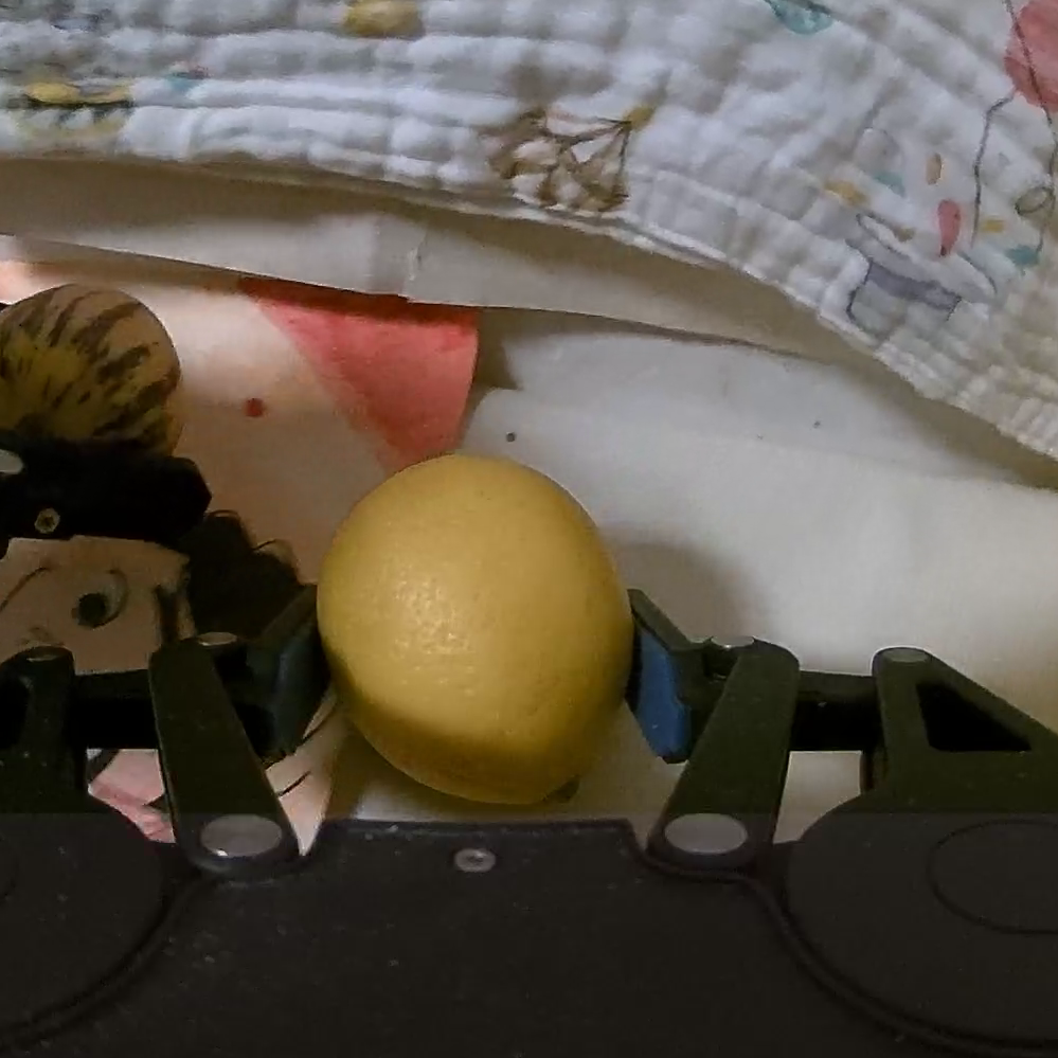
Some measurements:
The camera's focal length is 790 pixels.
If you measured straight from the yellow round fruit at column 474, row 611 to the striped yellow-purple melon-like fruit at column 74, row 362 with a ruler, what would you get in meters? 0.090m
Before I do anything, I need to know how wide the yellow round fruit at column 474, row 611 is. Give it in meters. 0.045m
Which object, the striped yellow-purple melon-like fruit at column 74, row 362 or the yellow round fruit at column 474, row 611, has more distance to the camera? the striped yellow-purple melon-like fruit
